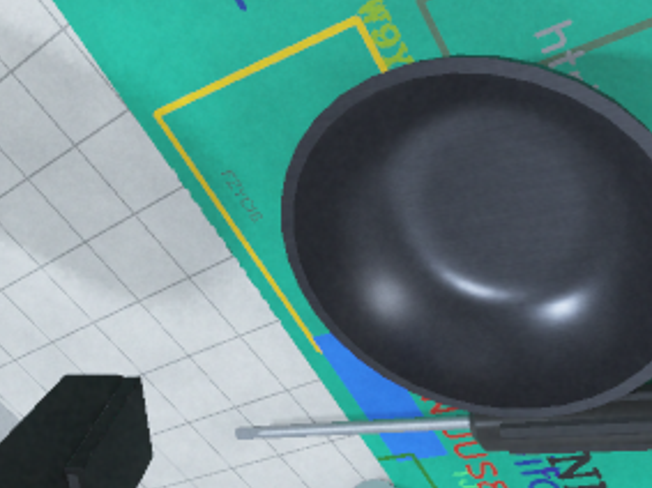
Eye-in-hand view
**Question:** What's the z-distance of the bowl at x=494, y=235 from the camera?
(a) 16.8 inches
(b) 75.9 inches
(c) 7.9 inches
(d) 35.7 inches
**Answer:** (c)

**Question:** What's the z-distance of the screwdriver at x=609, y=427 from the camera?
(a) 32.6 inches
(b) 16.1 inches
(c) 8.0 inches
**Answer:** (c)

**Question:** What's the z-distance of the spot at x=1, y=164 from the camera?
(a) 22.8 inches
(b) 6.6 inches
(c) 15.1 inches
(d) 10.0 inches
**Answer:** (d)

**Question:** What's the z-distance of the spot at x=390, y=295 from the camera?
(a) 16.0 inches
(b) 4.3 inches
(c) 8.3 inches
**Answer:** (c)

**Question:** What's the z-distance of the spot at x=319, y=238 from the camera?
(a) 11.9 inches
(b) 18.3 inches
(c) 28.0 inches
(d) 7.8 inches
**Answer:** (d)

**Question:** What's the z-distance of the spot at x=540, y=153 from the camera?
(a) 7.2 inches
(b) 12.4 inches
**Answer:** (a)

